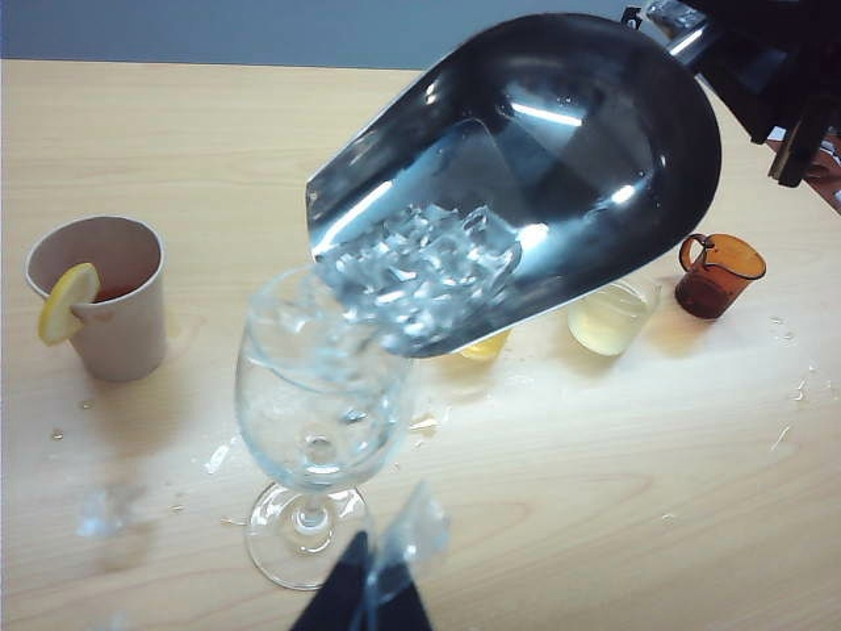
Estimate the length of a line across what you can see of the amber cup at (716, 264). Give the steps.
Actual size ≈ 7.8 cm
Edge pixels: (678, 300), (741, 241)
Apparent size = √((741 - 678)² + (300 - 241)²) = 86 px
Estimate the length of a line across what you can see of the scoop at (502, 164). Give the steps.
Actual size ≈ 11.1 cm
Edge pixels: (440, 61), (581, 295)
Apparent size = √((581 - 440)² + (295 - 61)²) = 273 px
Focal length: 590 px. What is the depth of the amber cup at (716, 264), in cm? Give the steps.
Distance = focal length × actual size / apparent size = 590 × 7.8 / 86 = 53.5 cm
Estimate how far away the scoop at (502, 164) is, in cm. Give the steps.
Distance = focal length × actual size / apparent size = 590 × 11.1 / 273 = 24.0 cm
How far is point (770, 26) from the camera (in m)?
0.236
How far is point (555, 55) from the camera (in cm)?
25.8
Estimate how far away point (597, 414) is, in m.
0.475
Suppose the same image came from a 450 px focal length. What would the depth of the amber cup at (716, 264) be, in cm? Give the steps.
Distance = focal length × actual size / apparent size = 450 × 7.8 / 86 = 40.8 cm
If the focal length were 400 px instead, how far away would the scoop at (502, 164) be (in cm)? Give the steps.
Distance = focal length × actual size / apparent size = 400 × 11.1 / 273 = 16.3 cm
